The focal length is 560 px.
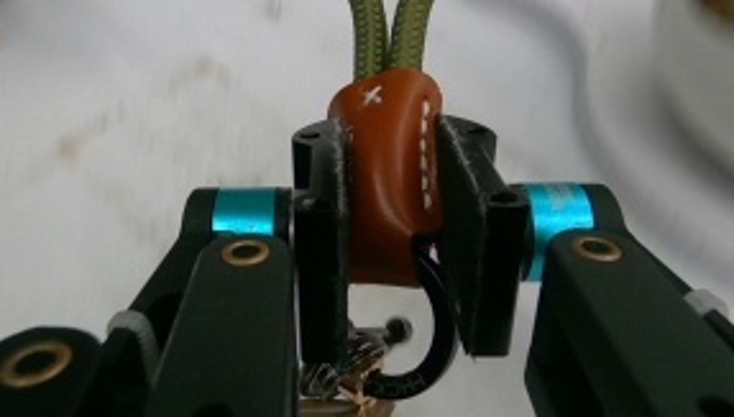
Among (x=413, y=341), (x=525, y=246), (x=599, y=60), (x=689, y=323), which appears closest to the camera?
(x=689, y=323)

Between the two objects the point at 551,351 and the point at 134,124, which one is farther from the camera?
the point at 134,124

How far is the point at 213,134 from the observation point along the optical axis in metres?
0.226

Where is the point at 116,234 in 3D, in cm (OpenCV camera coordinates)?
(-9.1, 0.9, 19.7)

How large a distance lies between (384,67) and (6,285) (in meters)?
0.151

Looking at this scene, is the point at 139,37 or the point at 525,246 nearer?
the point at 525,246

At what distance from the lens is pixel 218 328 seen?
62 mm

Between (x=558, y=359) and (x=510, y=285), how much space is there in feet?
0.054

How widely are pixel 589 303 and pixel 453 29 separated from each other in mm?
220

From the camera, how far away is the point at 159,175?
0.213 meters

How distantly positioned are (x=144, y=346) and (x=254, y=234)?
0.021 metres

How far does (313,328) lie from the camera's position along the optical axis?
0.307 feet

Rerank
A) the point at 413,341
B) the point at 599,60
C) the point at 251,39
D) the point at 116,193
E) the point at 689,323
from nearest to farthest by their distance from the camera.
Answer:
the point at 689,323
the point at 413,341
the point at 116,193
the point at 599,60
the point at 251,39

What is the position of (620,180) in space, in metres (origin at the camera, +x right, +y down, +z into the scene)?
(0.090, -0.010, 0.201)

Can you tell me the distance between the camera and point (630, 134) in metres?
0.205

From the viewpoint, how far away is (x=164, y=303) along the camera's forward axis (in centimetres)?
7.6

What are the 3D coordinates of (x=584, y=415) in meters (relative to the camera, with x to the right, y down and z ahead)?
(0.027, 0.026, 0.070)

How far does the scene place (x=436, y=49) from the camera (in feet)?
0.840

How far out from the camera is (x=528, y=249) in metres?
0.089

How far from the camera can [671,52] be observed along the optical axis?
178 mm

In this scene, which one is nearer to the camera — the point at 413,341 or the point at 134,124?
the point at 413,341

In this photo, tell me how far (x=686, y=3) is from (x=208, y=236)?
0.153 meters

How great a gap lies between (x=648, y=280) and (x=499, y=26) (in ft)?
0.717
